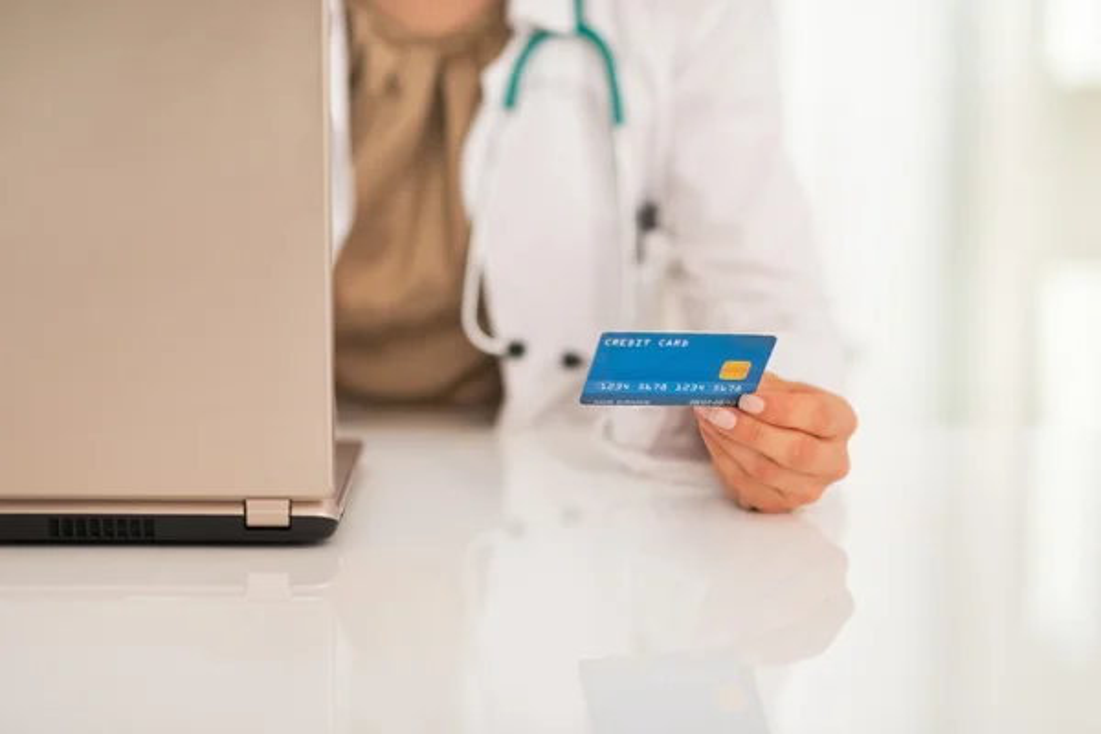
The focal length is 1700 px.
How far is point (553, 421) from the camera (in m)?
1.071
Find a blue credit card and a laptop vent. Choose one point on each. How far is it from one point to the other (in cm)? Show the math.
Blue credit card: at (676, 367), depth: about 76.4 cm
Laptop vent: at (101, 529), depth: about 74.6 cm
Difference across the image: about 26.3 cm
Depth difference = 76.4 - 74.6 = 1.8 cm
Total distance = sqrt(difference across the image^2 + depth difference^2) = sqrt(26.3^2 + 1.8^2) = 26.4 cm
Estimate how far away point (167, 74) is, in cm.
71.5
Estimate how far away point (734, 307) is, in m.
0.974
